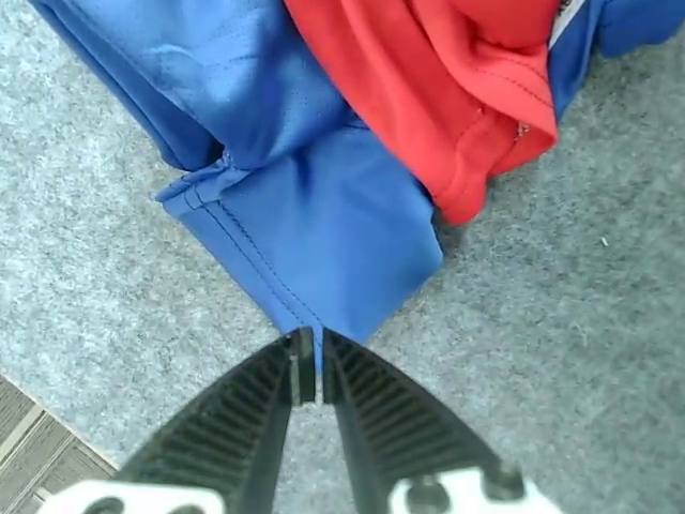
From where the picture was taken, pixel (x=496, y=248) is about nineteen centimetres away.
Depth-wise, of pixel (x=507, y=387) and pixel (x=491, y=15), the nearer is pixel (x=491, y=15).
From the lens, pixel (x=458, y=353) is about twenty centimetres away.
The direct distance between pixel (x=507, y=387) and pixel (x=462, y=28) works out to fourteen centimetres.
